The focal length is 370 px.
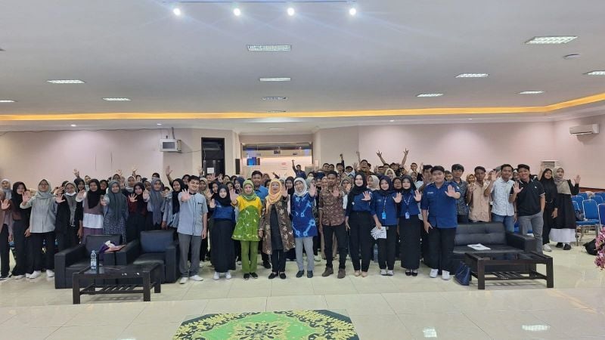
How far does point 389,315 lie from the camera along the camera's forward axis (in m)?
3.81

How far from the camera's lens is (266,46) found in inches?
200

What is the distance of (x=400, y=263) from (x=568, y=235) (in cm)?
373

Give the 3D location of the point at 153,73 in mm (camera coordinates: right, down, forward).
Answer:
(-2554, -1657, 6332)

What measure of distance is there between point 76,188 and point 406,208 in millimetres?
6007

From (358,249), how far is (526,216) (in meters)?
3.25

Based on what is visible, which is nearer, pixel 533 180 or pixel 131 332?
pixel 131 332

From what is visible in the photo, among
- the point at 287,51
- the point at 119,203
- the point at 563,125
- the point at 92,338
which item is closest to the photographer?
the point at 92,338

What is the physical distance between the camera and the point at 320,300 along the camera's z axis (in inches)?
171

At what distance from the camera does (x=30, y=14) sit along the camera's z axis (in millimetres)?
3842

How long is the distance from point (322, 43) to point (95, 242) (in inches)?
190

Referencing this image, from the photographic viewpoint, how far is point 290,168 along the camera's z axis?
16156mm

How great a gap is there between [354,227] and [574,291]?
2.83 m

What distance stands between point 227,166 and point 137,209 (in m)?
7.56

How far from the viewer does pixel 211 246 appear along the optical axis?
245 inches

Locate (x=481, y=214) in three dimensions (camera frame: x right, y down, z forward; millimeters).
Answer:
(3127, 787, 6441)

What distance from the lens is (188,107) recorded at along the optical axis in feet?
33.4

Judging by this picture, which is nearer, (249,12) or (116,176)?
(249,12)

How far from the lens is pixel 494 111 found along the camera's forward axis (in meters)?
11.9

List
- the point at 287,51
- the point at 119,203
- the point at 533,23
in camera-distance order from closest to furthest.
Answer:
the point at 533,23
the point at 287,51
the point at 119,203

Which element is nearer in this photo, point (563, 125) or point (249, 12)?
point (249, 12)

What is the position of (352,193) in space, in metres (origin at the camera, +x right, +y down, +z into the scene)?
(0.78, 0.37, 5.71)

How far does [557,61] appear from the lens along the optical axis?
6.06m
